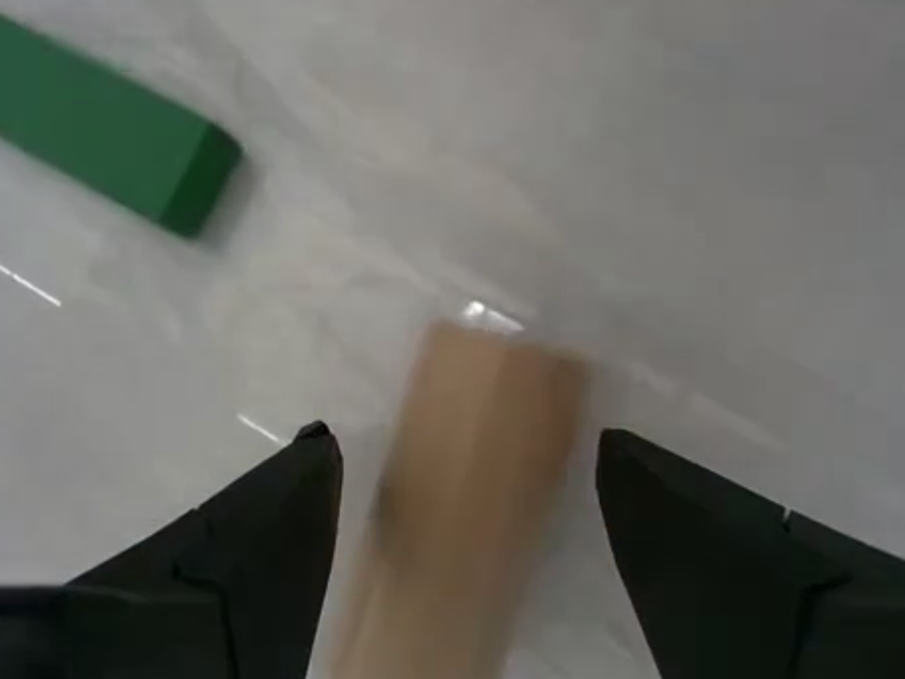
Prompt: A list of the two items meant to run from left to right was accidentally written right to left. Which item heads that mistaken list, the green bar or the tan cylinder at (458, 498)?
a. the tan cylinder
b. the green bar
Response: a

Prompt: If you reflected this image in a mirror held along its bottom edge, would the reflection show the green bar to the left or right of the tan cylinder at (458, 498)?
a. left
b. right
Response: a

